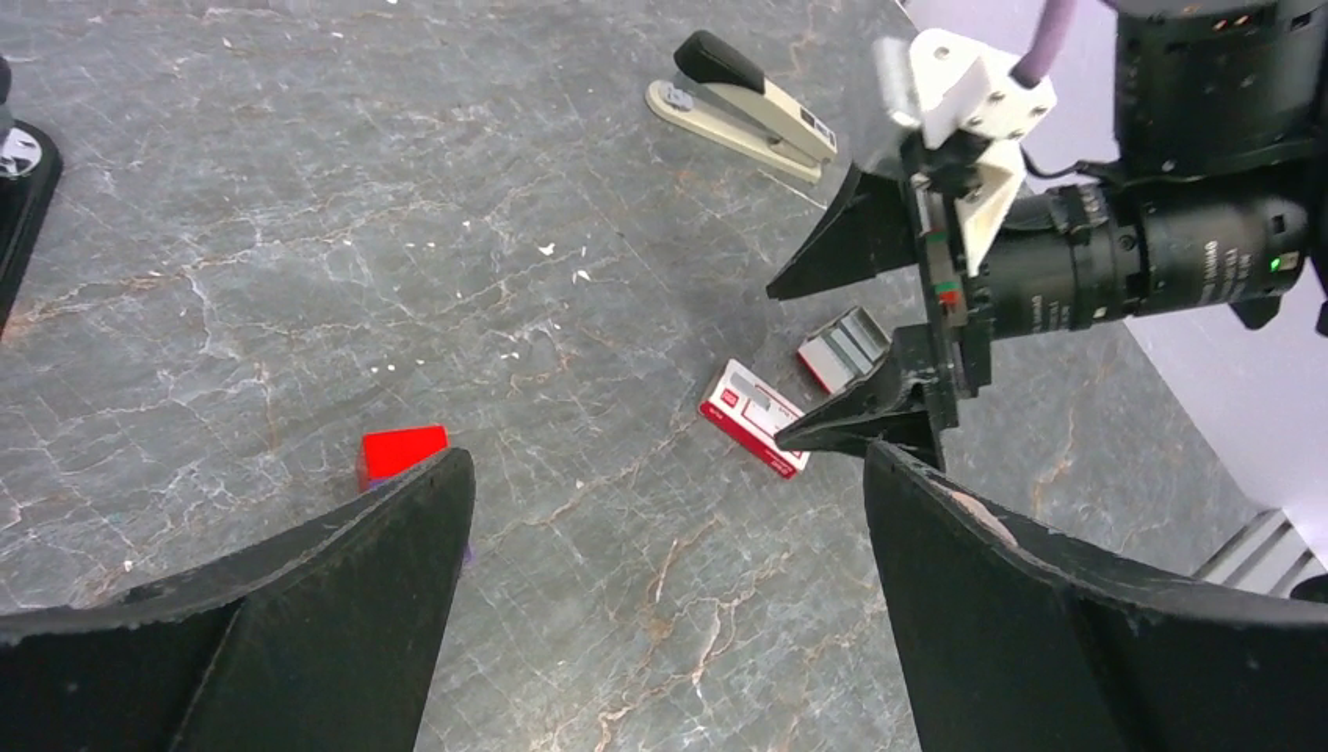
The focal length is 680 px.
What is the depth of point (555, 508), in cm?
31.9
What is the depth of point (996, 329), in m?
0.272
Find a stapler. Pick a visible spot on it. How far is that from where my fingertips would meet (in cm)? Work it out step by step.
Where the fingertips would meet: at (665, 462), depth ≈ 14.9 cm
Stapler: at (777, 133), depth ≈ 51.4 cm
Ahead = object depth − fingertip depth = 51.4 − 14.9 = 36.5 cm
Right of the fingertips ≈ 8.0 cm
Down from the fingertips ≈ -20.4 cm
Distance = √(ahead² + right² + down²) = √(36.5² + 8.0² + (-20.4)²) = 42.6 cm
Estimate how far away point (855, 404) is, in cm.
28.5
